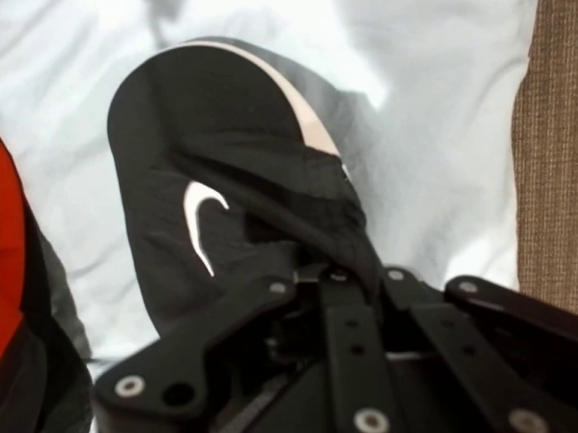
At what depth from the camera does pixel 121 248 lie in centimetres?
27.8

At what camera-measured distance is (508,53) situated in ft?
0.768

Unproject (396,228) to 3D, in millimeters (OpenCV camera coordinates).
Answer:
(60, 7, 250)

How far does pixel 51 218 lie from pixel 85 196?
3.0 cm

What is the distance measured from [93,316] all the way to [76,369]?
0.129 feet

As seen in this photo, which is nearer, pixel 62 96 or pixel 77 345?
pixel 62 96

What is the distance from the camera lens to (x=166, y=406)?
84 millimetres

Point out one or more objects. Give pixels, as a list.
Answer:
- white swoosh (192,210)

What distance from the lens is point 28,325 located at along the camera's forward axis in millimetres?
268

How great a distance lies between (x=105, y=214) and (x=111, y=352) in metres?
0.100

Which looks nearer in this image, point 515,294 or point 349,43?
point 515,294

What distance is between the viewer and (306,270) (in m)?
0.138

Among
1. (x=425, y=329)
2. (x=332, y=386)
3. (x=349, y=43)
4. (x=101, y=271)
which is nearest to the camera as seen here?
(x=332, y=386)

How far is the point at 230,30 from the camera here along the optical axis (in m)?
0.232

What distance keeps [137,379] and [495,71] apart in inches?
8.99

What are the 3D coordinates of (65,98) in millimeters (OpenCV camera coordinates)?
(-131, -69, 254)

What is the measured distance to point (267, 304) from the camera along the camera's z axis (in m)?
0.115

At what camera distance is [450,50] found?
9.02 inches
